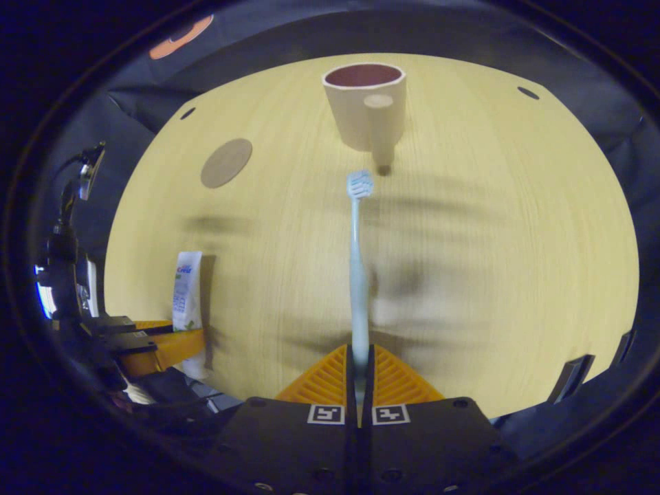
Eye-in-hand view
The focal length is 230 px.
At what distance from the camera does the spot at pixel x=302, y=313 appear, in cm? Around 18.7 centimeters.
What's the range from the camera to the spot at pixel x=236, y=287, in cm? Around 20.8 centimeters.
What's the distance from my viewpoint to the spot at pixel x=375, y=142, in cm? Around 15.9 centimeters.
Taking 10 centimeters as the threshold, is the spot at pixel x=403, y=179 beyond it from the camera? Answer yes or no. Yes.
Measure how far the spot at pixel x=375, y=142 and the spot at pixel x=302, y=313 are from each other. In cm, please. Around 17.6 centimeters.
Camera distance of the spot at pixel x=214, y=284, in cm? Around 21.5 centimeters.
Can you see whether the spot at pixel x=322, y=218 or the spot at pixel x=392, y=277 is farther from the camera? The spot at pixel x=322, y=218.
